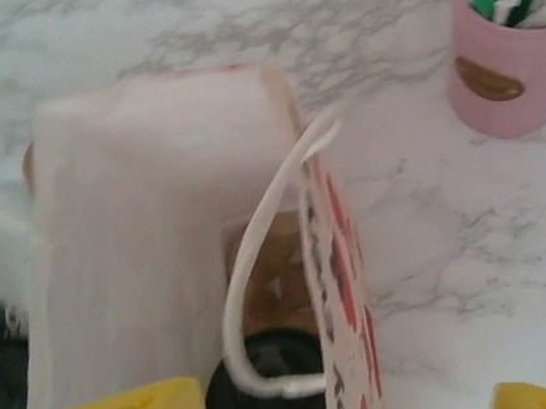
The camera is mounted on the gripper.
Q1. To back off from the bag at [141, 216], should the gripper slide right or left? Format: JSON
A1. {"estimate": "right"}

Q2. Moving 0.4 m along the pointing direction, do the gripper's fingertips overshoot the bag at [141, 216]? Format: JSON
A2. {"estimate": true}

